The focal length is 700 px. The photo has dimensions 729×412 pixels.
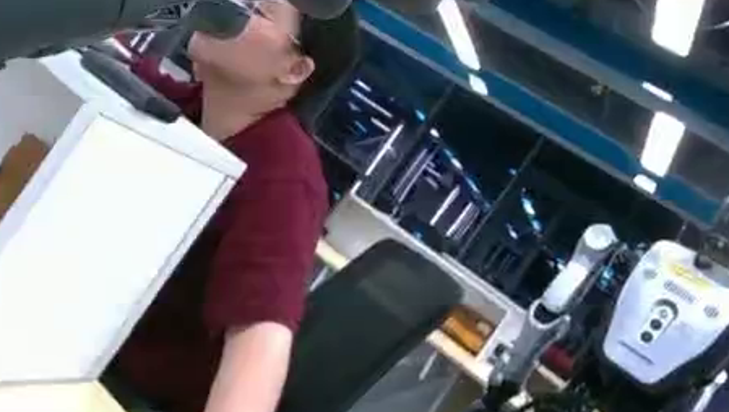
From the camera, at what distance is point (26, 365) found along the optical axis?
53.6cm

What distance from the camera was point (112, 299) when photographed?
1.923 feet

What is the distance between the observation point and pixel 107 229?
0.542m

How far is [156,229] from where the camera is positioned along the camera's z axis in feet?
1.953

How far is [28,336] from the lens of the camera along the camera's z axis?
52.2cm
